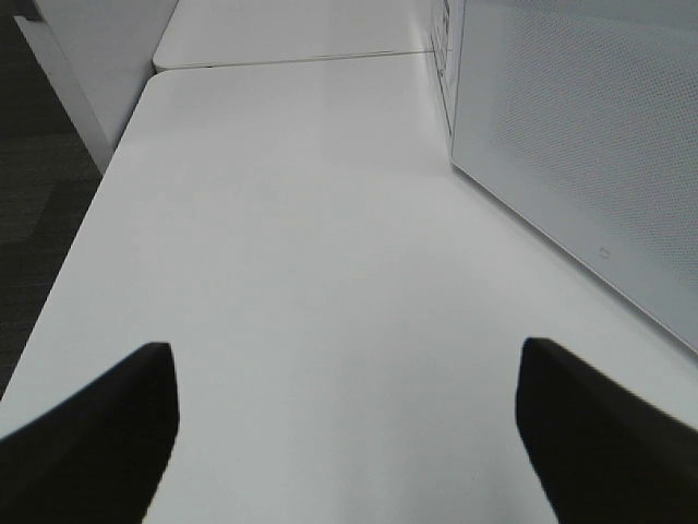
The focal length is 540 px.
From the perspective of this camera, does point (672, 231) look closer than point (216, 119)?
Yes

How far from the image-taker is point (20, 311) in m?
1.37

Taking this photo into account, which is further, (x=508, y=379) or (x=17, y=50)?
(x=17, y=50)

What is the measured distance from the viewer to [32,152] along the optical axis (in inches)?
71.78

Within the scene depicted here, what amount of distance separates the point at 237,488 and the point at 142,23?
606 mm

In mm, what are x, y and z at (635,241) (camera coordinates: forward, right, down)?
(374, 198, 2)

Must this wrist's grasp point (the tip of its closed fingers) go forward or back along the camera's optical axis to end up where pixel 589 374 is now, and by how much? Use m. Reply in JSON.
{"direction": "back", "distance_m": 0.021}

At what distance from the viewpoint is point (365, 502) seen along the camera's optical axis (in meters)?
0.34

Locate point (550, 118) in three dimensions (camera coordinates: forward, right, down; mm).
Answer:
(390, 147, -86)

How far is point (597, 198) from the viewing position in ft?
1.27

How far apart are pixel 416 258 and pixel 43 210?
1507 mm

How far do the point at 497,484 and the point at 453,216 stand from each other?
23.7 centimetres

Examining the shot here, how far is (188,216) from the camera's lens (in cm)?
52.6

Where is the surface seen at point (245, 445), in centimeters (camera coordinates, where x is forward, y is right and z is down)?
(36.6, -6.8, 14.0)

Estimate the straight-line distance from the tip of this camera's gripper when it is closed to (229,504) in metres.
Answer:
0.27

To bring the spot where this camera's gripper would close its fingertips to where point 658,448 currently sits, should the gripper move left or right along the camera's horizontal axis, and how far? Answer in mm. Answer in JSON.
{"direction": "right", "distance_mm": 44}

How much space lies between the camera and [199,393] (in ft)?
1.30

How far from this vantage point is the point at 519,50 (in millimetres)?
388

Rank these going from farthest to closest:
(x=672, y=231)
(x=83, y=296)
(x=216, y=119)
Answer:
(x=216, y=119) > (x=83, y=296) > (x=672, y=231)

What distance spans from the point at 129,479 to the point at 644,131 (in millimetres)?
336

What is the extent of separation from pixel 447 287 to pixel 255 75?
1.335 feet

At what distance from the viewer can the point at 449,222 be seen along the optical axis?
0.49m

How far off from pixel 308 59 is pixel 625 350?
1.695 feet

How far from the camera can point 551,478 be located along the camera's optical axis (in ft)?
0.35

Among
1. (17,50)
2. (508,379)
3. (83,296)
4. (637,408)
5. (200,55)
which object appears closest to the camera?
(637,408)

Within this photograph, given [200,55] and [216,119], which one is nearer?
[216,119]

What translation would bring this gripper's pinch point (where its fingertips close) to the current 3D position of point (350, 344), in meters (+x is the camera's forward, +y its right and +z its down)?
(0.293, 0.003, 0.050)
